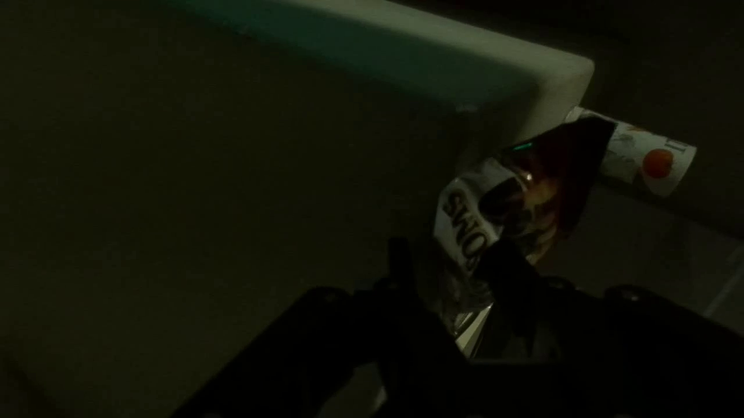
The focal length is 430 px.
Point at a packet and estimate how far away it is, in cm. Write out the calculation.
Position in the image: (515, 201)
Endpoints: (440, 270), (605, 119)
Apparent size = sqrt((605 - 440)**2 + (270 - 119)**2) = 224 px
True size ~ 8.3 cm
Depth = focal length * true size / apparent size = 430 * 8.3 / 224 = 15.9 cm
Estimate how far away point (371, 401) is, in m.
0.218
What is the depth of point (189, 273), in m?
0.265
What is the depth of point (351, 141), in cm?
16.7
